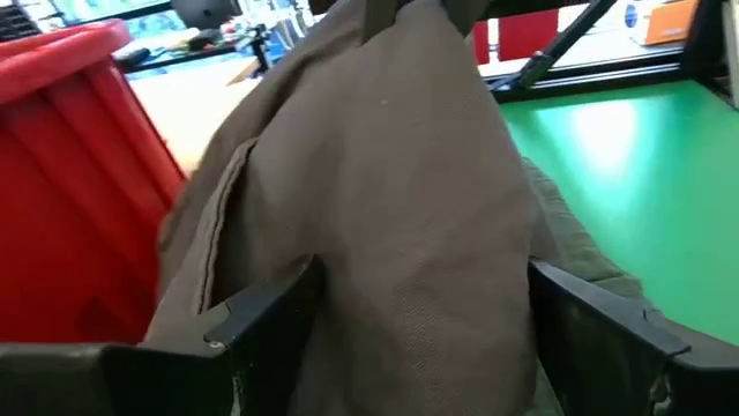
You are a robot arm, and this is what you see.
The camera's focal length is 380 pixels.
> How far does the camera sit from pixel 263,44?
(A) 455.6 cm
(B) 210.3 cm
B
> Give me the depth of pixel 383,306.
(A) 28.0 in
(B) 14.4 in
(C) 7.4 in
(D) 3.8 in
D
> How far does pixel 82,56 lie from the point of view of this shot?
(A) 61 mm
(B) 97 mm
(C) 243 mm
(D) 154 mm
C
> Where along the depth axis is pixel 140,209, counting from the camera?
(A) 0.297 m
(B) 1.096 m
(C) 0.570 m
A
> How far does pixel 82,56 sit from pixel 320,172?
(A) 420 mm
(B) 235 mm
B
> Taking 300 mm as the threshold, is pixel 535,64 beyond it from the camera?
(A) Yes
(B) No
A
